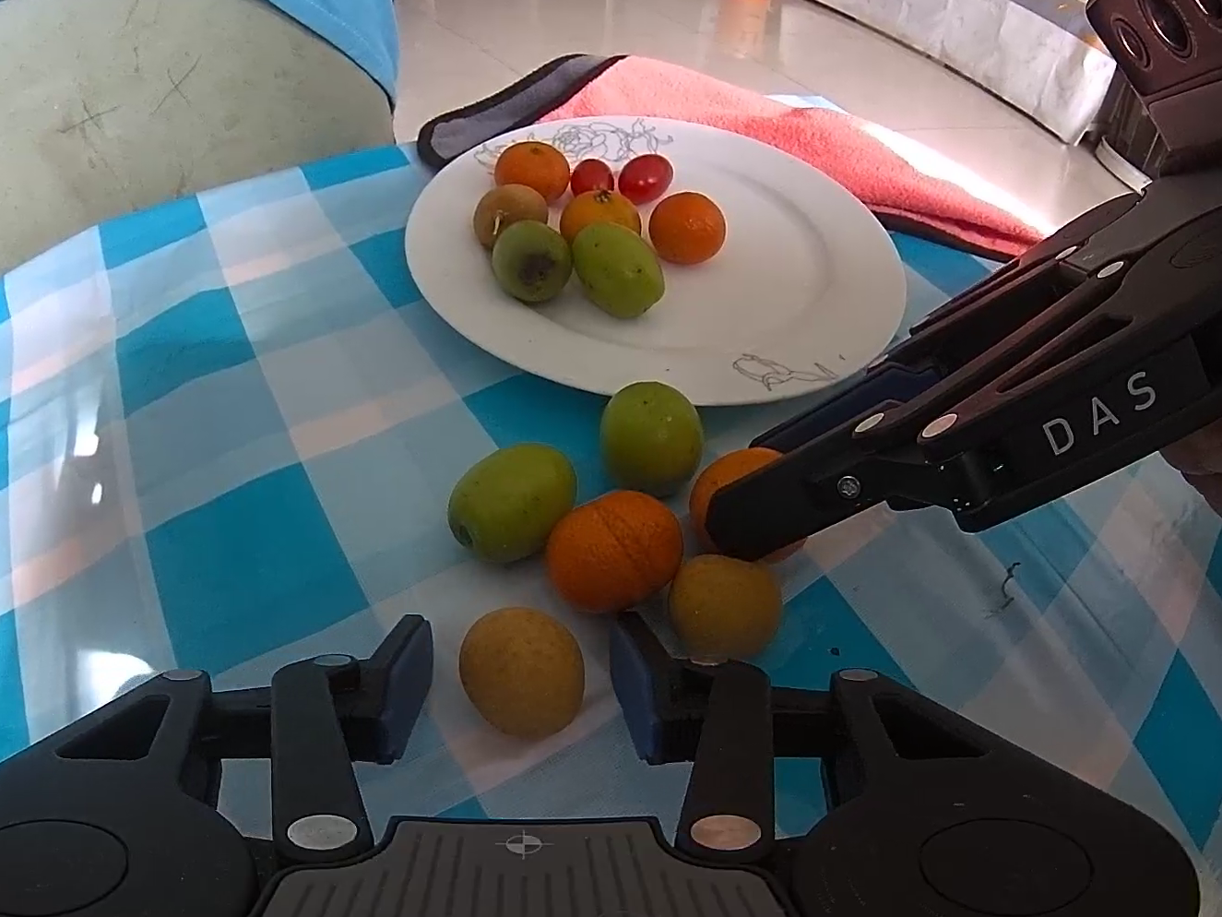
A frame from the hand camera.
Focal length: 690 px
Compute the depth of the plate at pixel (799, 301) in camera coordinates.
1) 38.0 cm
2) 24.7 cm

2) 24.7 cm

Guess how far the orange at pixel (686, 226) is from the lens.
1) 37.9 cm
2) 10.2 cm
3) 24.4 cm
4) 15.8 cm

3) 24.4 cm

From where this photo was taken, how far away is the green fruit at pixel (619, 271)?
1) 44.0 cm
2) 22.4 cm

2) 22.4 cm

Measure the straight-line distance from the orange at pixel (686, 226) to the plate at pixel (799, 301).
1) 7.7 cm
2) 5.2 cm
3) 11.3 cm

2) 5.2 cm

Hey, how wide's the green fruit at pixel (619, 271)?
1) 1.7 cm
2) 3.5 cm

2) 3.5 cm

